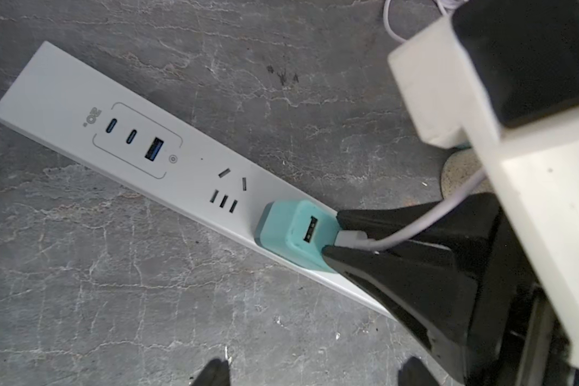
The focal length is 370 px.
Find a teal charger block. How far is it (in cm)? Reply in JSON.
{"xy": [299, 227], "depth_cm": 18.6}
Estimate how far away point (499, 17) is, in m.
0.081
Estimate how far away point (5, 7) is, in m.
0.209
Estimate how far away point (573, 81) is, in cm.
7.6
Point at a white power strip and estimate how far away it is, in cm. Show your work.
Location: (63, 105)
Edge pixels: (188, 216), (228, 148)
Apparent span = √((228 − 188)² + (216 − 148)²) = 79 px
Actual span ≈ 4.4 cm
Distance = focal length × actual span / apparent span = 370 × 4.4 / 79 = 20.6 cm
